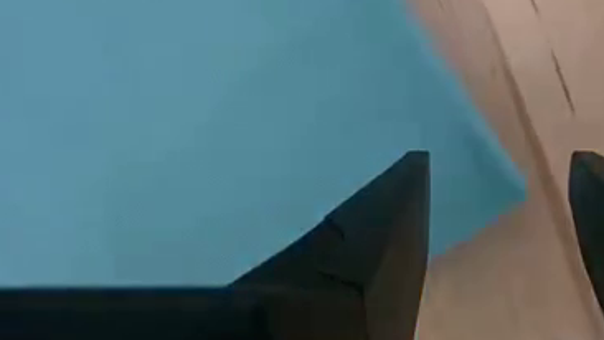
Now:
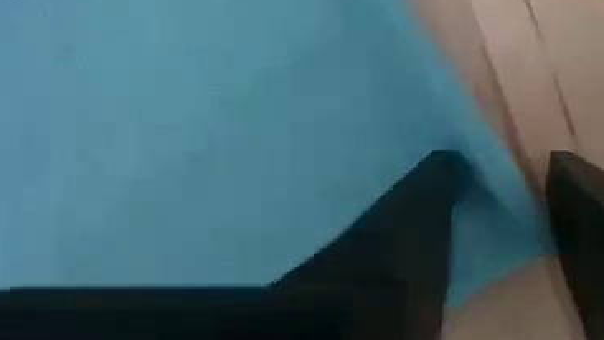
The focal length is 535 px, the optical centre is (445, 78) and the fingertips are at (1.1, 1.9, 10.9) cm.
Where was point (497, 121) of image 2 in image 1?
[508, 94]
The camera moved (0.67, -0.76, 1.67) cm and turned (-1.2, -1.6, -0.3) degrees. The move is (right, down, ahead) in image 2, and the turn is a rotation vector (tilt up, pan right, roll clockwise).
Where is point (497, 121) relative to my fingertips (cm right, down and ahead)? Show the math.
In image 1: (508, 94)
Lens distortion: small
Without the rotation = (508, 94) rotated by (1.2, 1.6, 0.3) degrees = (523, 83)
Disparity in y = 83 − 121 = -38 px
Pixels from centre = 83 − 78 = 5 px
Depth = (focal length × move down − pixels from centre × move ahead) ÷ disparity = (535 × (-0.76) − 5 × 1.67) ÷ (-38) = (-406.6 − 8.35) ÷ (-38) = -414.95 ÷ (-38) = 10.9 cm
Right of the camera = (x − centre x) × depth ÷ focal length = (497 − 445) × 10.9 ÷ 535 = 1.1 cm
Down from the camera = (y − centre y) × depth ÷ focal length = (121 − 78) × 10.9 ÷ 535 = 0.9 cm
From the fingertips = (right, down, depth) − fingertips = (1.1, 0.9, 10.9) − (1.1, 1.9, 10.9) = (0.0, -1.0, 0.0) cm
Would the fingertips close on that exact spot? yes
